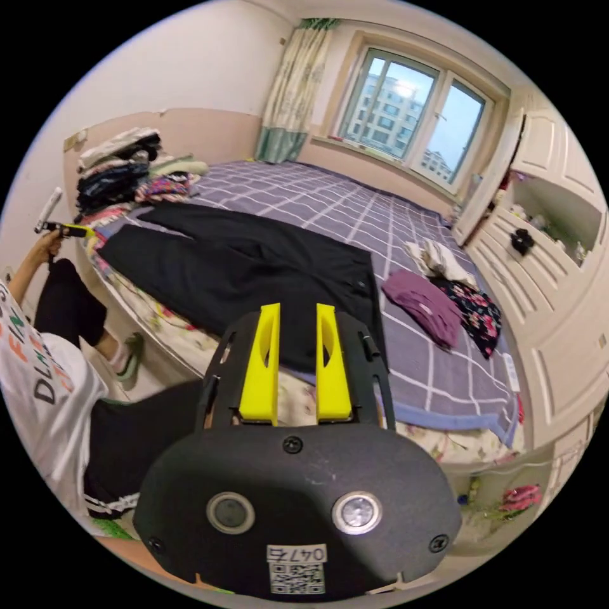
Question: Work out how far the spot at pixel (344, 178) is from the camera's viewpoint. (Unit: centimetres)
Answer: Estimated at 201.6 centimetres.

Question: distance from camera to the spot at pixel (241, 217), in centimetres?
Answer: 71.8 centimetres, roughly.

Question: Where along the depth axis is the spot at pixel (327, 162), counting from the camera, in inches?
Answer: About 78.7 inches from the camera.

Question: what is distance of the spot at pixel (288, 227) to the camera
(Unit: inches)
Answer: Maybe 29.2 inches.

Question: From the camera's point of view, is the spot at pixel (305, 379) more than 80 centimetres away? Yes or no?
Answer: No.

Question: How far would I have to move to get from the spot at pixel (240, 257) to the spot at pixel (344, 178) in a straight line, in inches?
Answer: Best guess: 90.2 inches.

